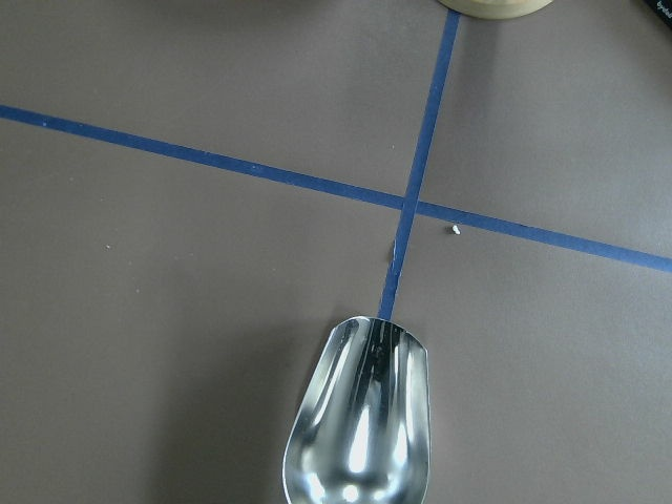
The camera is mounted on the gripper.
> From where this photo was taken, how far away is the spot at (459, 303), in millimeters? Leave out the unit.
366
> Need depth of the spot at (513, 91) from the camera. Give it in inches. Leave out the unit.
14.9
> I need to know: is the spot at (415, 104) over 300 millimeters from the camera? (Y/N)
Y
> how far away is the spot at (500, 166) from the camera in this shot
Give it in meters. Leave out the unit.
0.374
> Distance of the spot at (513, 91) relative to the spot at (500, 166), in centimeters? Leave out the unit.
6.0
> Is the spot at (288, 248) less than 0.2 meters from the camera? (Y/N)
N
